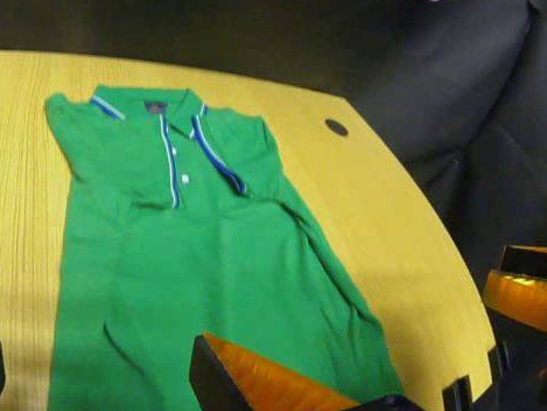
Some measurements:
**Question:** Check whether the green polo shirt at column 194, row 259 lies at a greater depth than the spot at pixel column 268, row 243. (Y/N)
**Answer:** N

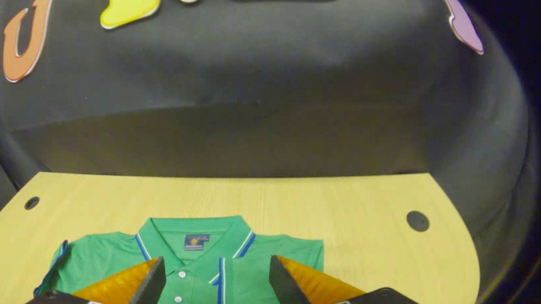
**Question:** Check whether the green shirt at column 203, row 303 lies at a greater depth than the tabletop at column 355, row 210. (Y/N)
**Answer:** N

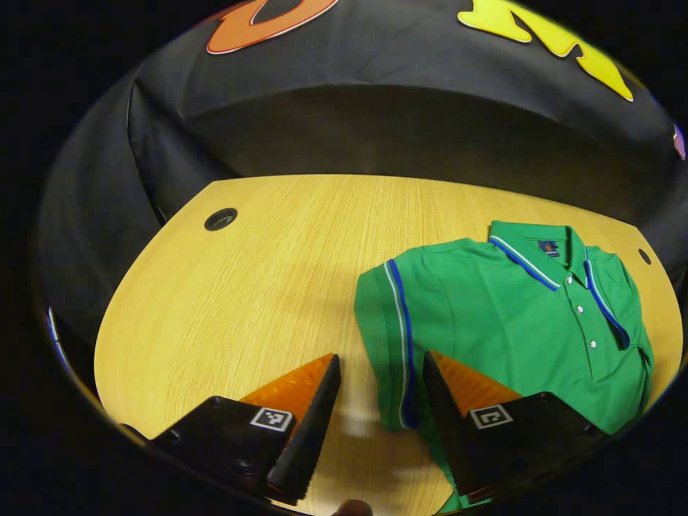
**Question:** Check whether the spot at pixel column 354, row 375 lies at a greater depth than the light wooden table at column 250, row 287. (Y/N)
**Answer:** N

